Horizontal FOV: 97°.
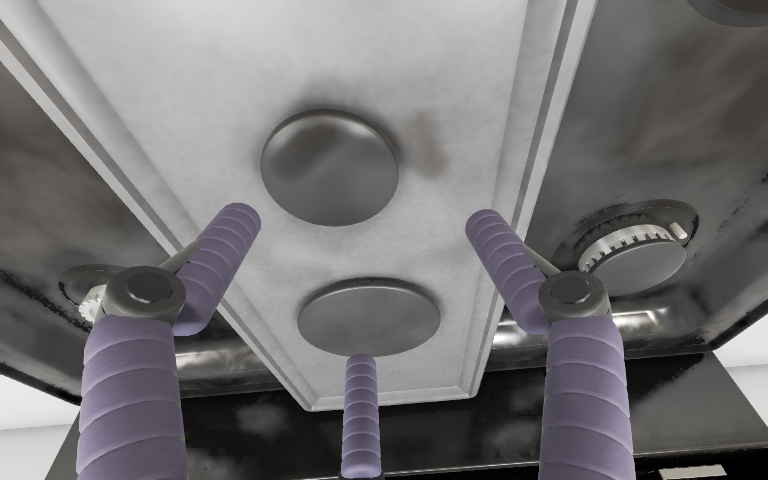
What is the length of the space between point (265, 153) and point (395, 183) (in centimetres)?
5.4

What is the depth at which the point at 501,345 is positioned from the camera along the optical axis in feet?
1.206

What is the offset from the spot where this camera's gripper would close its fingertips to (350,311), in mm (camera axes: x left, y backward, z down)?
(14, -91, 28)

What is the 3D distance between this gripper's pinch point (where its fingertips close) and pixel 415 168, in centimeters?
5.9

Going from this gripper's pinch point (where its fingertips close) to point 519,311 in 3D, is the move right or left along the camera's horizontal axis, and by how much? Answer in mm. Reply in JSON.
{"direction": "right", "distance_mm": 40}

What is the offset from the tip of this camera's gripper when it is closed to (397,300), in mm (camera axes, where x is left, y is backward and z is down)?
(-16, -85, 20)

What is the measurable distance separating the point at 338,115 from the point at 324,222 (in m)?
0.053

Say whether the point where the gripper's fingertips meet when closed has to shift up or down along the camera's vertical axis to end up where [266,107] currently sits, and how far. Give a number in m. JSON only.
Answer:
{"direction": "up", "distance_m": 0.067}

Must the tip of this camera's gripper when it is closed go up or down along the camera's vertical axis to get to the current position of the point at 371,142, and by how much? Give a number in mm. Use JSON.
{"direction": "up", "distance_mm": 55}

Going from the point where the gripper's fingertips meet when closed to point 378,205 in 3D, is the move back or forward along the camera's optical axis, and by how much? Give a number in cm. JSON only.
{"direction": "forward", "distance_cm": 2.7}

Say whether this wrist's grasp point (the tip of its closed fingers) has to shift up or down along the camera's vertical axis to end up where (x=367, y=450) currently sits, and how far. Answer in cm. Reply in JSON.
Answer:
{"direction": "down", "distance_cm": 5.6}

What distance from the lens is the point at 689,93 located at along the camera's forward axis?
0.636 feet

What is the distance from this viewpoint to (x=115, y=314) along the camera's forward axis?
0.064 m

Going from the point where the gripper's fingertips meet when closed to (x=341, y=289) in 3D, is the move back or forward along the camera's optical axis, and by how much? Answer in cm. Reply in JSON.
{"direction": "forward", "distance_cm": 7.7}

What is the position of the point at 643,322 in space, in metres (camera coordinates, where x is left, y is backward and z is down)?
(-0.274, -0.363, 0.087)

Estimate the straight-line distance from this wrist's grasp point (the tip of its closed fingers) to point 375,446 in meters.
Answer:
0.057

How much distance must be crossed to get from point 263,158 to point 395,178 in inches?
2.11

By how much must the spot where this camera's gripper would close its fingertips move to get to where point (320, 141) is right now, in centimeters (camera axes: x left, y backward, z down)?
(1.6, -0.1, -5.4)

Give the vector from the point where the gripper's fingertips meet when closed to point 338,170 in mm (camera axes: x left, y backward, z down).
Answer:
(11, -11, -45)

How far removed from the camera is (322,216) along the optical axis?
0.158m
